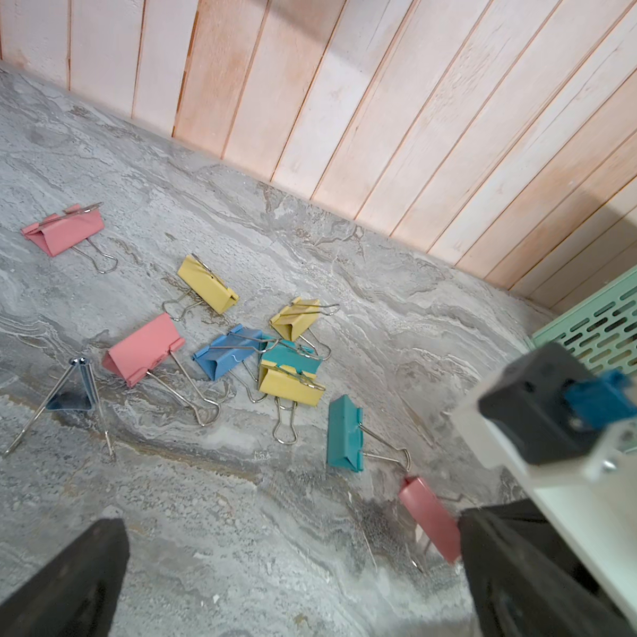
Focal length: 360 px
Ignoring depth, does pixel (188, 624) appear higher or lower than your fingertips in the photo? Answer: Lower
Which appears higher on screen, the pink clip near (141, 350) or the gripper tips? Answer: The pink clip near (141, 350)
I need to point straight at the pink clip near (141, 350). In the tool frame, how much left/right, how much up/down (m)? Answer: 0.101 m to the left, 0.032 m down
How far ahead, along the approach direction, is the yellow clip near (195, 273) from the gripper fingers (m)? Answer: Roughly 0.223 m
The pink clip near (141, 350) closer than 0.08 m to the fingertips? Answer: No
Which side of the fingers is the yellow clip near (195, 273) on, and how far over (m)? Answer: 0.083 m to the left
